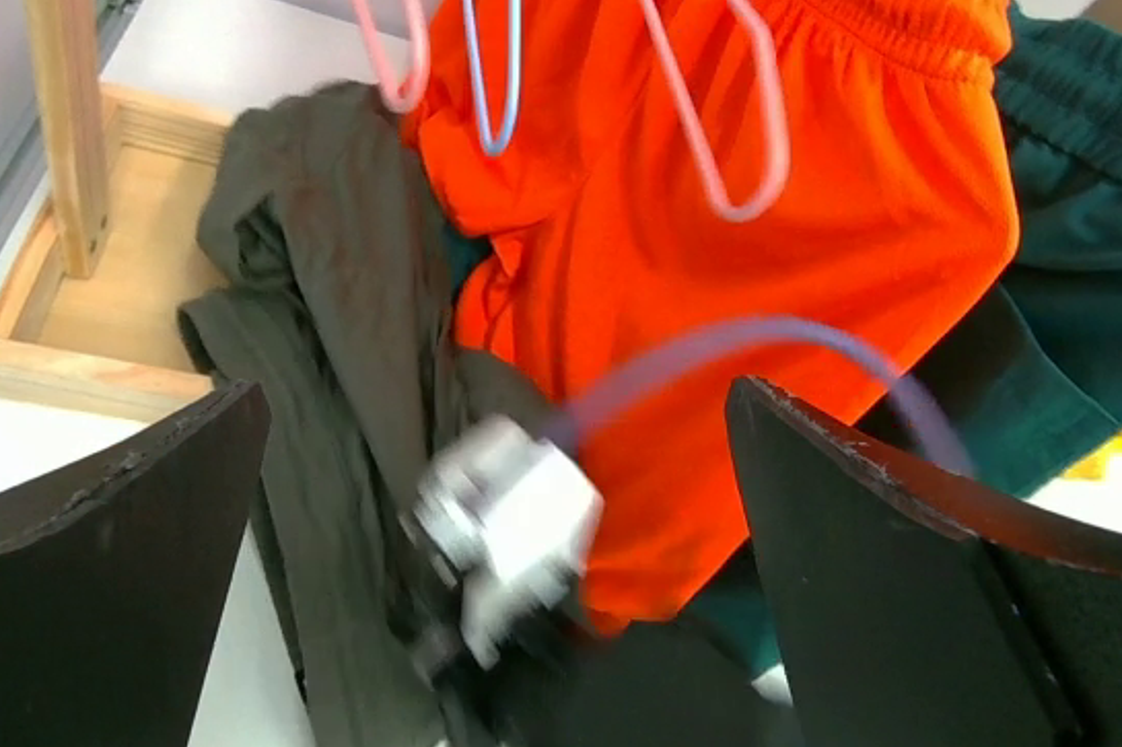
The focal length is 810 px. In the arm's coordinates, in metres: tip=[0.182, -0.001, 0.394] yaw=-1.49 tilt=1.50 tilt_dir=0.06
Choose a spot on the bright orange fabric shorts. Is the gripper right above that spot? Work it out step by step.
Bright orange fabric shorts: at (762, 173)
Where the gripper would land: (296, 712)
Gap right in the image: about 0.143 m
Gap up in the image: about 0.170 m
Image right, in the arm's axes = (cos(yaw), sin(yaw)) = (cos(-1.49), sin(-1.49)) = (0.081, -0.997)
Image up, in the arm's axes = (-sin(yaw), cos(yaw)) = (0.997, 0.081)
Move = gap right * image right + gap up * image up = 0.143 * (0.081, -0.997) + 0.170 * (0.997, 0.081) = (0.181, -0.129) m
New position = tip + move = (0.182, -0.001) + (0.181, -0.129) = (0.363, -0.130) m
Length of the move = sqrt(0.181^2 + (-0.129)^2) = 0.222 m
Lined up (within 0.02 m)? 0.222 >= 0.02, so no
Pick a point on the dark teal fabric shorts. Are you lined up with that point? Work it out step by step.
Dark teal fabric shorts: at (1071, 112)
Where the gripper would land: (296, 712)
Gap right in the image: about 0.248 m
Gap up in the image: about 0.176 m
Image right, in the arm's axes = (cos(yaw), sin(yaw)) = (cos(-1.49), sin(-1.49)) = (0.081, -0.997)
Image up, in the arm's axes = (-sin(yaw), cos(yaw)) = (0.997, 0.081)
Move = gap right * image right + gap up * image up = 0.248 * (0.081, -0.997) + 0.176 * (0.997, 0.081) = (0.196, -0.233) m
New position = tip + move = (0.182, -0.001) + (0.196, -0.233) = (0.378, -0.234) m
Length of the move = sqrt(0.196^2 + (-0.233)^2) = 0.304 m
Lined up (within 0.02 m)? 0.304 >= 0.02, so no
